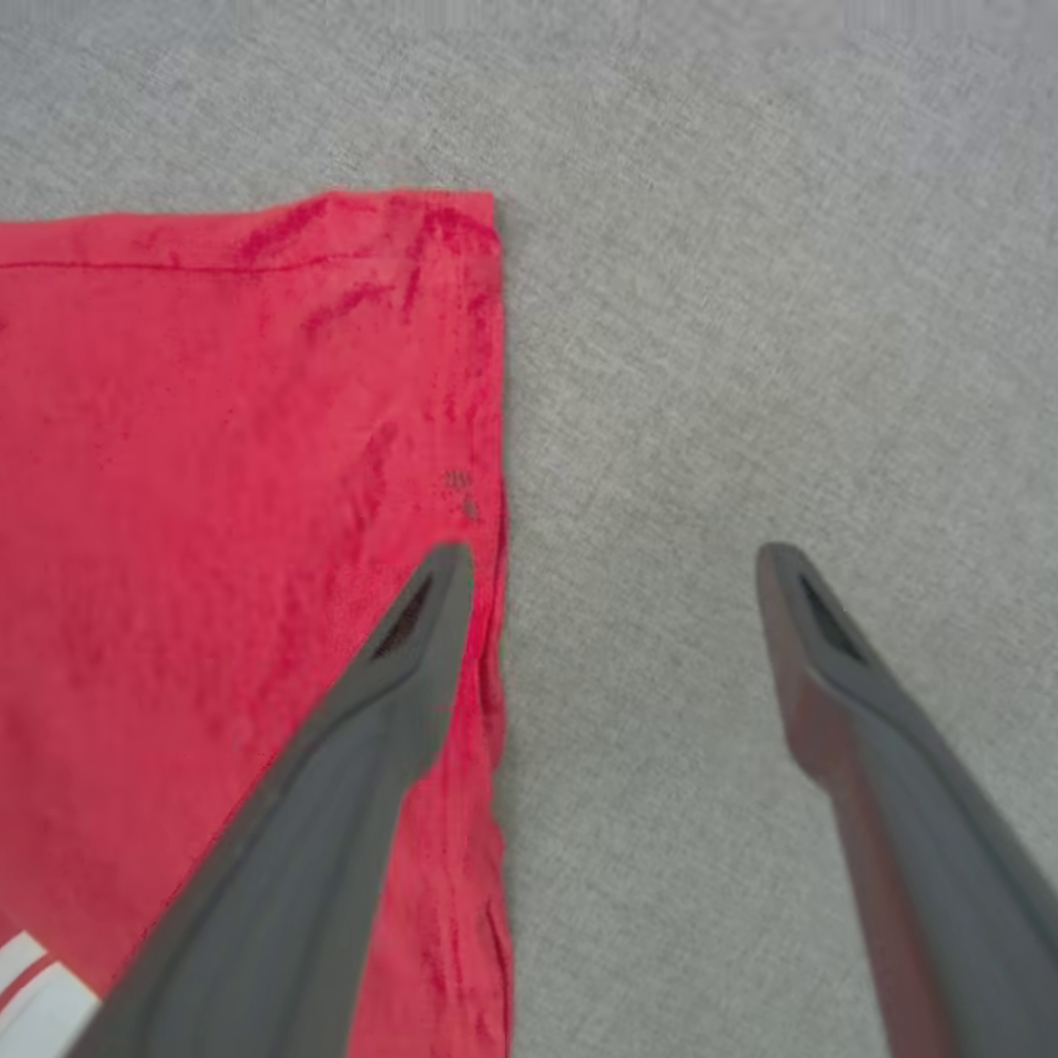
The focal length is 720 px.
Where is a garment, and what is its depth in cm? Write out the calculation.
Position in the image: (88, 450)
Opposite edges: (80, 220), (90, 984)
Apparent size = sqrt((90 - 80)^2 + (984 - 220)^2) = 764 px
True size: about 20.8 cm
Distance from the camera = focal length * true size / apparent size = 720 * 20.8 / 764 = 19.6 cm
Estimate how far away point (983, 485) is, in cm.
21.6
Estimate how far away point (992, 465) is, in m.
0.217
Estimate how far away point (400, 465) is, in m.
0.197
